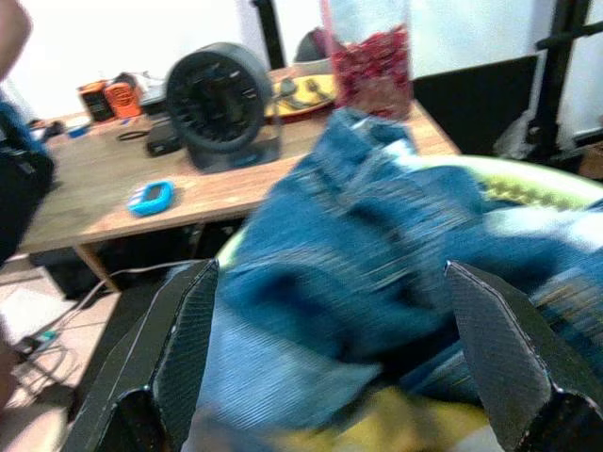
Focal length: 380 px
Prompt: How far does the spot at pixel (58, 181) lie from the point of view of this shot (meters)? Round it. Tell me briefly.
Response: Roughly 0.74m.

Prompt: How far does the spot at pixel (144, 94) lie from the point of view of this shot (meters)? Round it. Tell me briefly.
Response: Roughly 0.98m.

Prompt: How far does the spot at pixel (192, 146) lie from the point of view of this shot (meters)? Round it. Tell me briefly.
Response: Roughly 0.60m.

Prompt: How far does the spot at pixel (128, 201) lie from the point of view of this shot (meters)? Round it. Tell me briefly.
Response: Roughly 0.60m.

